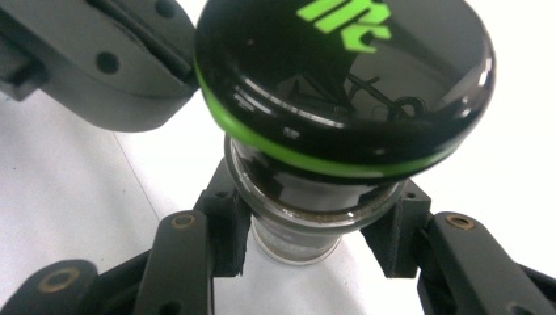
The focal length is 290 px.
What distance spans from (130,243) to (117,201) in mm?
23

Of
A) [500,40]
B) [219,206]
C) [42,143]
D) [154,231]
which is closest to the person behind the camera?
[219,206]

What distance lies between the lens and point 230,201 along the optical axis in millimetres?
65

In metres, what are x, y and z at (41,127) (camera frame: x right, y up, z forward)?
(-0.131, 0.016, 0.157)

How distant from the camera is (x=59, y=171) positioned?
0.477 ft

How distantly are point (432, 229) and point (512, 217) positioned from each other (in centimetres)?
11.0

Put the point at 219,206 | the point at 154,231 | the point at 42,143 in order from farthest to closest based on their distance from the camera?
the point at 42,143 > the point at 154,231 > the point at 219,206

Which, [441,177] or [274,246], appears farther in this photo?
[441,177]

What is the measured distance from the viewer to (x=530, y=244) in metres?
0.130

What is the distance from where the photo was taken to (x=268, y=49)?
0.037m

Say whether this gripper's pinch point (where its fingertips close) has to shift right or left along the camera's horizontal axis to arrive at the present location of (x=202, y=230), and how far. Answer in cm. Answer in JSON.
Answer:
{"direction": "left", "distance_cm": 2.4}

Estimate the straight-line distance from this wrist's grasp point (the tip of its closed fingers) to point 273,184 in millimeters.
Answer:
63

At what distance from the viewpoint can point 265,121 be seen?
0.034 meters

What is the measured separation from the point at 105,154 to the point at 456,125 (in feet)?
0.529

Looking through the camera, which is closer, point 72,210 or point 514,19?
point 72,210

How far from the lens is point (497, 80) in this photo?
6.86 inches

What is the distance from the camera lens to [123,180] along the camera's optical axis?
14.3 cm

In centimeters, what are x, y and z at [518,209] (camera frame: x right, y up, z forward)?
(11.7, -2.5, 13.8)

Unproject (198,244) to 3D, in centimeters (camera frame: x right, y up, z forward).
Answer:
(-1.4, -1.6, 5.2)

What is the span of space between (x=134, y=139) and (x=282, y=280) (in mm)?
106

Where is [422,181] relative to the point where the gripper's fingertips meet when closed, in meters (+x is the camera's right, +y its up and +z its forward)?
(0.065, -0.006, 0.031)

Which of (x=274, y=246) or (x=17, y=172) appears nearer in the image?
(x=274, y=246)

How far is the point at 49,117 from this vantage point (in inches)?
6.30

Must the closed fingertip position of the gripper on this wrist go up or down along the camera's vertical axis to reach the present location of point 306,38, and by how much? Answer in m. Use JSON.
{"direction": "up", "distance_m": 0.022}

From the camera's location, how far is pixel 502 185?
14.3cm

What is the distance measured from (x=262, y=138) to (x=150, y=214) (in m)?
0.121
